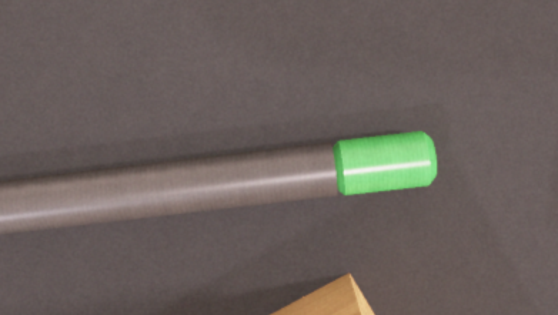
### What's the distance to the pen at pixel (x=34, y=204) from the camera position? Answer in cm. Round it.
11

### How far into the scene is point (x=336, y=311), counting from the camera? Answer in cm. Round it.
11

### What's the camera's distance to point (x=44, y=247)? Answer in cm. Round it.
11

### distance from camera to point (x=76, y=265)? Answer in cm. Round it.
12

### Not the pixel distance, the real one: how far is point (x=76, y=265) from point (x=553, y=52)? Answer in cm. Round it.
7

